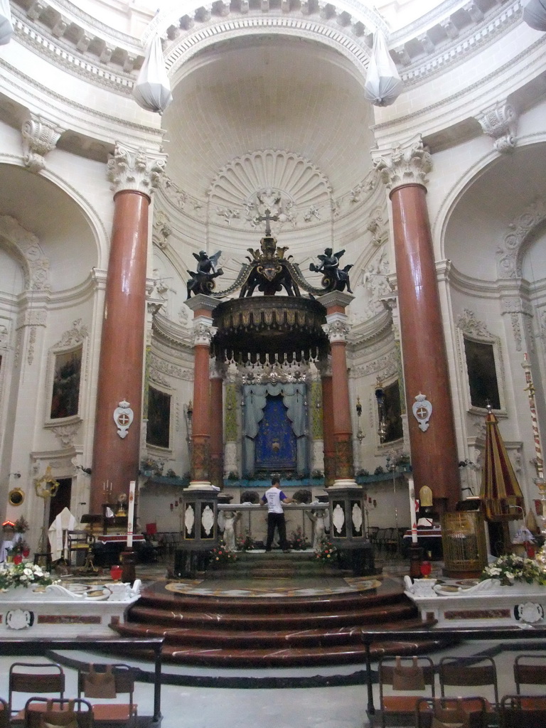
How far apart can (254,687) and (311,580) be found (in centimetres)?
399

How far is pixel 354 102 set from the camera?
19.1 metres

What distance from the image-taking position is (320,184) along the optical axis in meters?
21.5

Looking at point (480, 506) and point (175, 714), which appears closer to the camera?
point (175, 714)

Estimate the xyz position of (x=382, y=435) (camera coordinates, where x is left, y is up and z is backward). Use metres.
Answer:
(-3.23, -2.11, -17.44)

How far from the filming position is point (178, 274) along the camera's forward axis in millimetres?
19641

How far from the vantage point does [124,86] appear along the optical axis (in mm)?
16531

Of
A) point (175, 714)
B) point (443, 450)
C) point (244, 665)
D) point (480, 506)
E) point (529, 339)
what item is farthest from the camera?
point (529, 339)

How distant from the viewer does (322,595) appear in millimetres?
7770

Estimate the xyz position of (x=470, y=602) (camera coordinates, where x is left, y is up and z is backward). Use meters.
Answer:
(-2.40, -2.89, -7.16)

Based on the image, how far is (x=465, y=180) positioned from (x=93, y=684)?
1481 centimetres

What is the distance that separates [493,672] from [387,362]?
47.3 feet

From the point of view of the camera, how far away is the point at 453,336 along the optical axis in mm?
14617

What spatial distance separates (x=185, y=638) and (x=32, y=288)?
1271 centimetres

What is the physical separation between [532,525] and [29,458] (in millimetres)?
12623

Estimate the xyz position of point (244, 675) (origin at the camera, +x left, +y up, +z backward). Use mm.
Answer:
(277, -3071, -5824)

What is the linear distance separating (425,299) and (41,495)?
9.93 m

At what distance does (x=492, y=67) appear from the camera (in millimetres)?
14891

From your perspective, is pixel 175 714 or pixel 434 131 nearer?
pixel 175 714

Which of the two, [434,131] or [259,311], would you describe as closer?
[259,311]

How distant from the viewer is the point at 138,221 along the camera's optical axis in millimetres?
15375

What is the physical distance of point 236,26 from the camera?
17.7 meters

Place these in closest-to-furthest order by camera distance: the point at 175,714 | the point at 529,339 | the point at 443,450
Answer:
the point at 175,714
the point at 443,450
the point at 529,339
